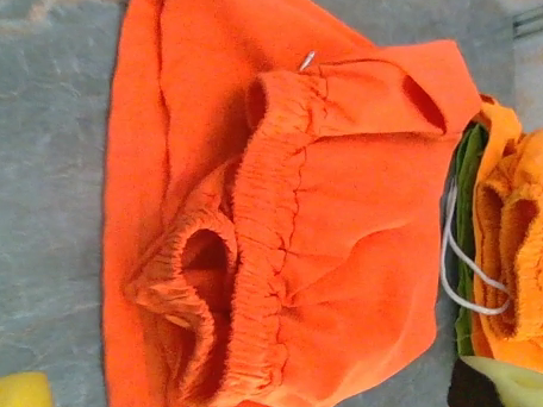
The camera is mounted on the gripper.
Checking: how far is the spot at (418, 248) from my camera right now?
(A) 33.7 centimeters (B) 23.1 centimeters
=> (A)
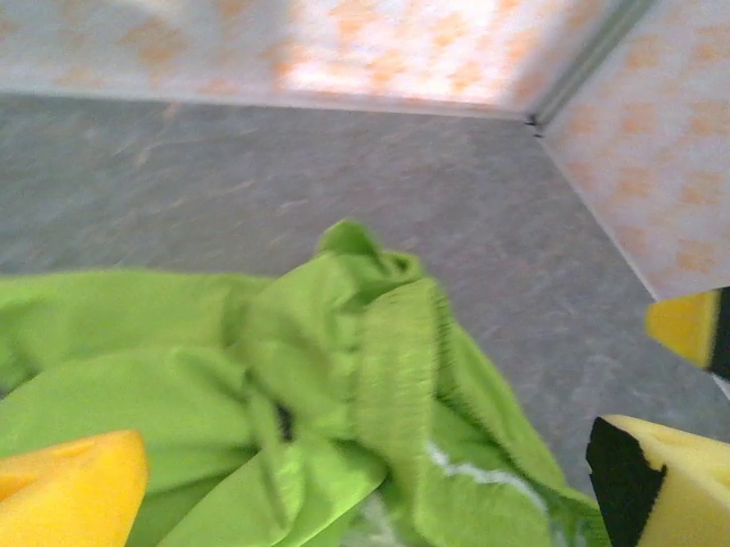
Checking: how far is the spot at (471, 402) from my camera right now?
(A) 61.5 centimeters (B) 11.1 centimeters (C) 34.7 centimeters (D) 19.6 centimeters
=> (C)
